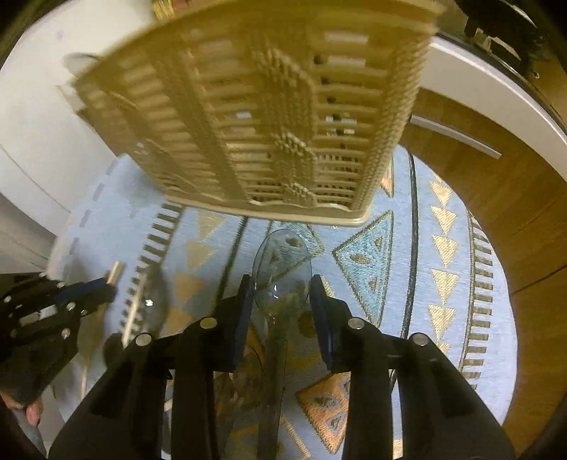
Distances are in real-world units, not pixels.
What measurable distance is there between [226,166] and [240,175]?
0.033 ft

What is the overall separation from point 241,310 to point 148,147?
11.3 cm

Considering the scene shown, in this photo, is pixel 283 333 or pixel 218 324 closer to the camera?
pixel 218 324

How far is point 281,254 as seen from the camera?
0.504 ft

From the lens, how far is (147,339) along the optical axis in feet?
0.209

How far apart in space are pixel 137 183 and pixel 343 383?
0.276 m

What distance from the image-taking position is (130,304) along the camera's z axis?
15.0 centimetres

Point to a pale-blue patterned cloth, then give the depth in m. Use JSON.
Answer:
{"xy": [443, 248], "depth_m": 0.138}

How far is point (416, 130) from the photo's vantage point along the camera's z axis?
0.202 m

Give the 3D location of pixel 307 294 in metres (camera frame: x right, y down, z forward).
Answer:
(0.017, 0.043, 0.140)

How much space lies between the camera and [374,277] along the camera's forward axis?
0.138 meters

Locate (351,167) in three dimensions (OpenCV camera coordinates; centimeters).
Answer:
(3.4, -3.1, 10.2)

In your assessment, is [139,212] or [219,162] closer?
[219,162]

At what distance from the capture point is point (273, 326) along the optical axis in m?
0.134

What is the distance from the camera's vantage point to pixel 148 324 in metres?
0.142

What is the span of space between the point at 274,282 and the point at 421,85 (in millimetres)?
223

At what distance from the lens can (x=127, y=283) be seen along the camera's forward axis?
15.9cm
